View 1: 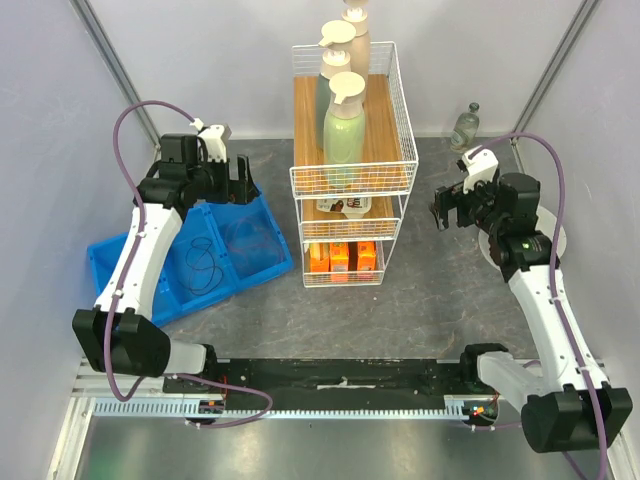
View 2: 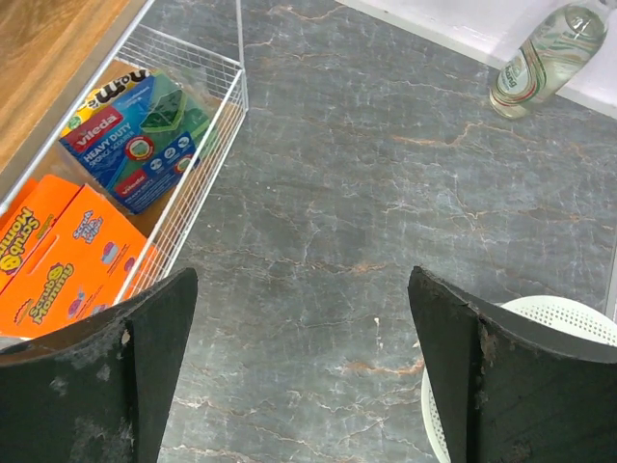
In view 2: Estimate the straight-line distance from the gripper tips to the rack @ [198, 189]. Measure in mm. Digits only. 276
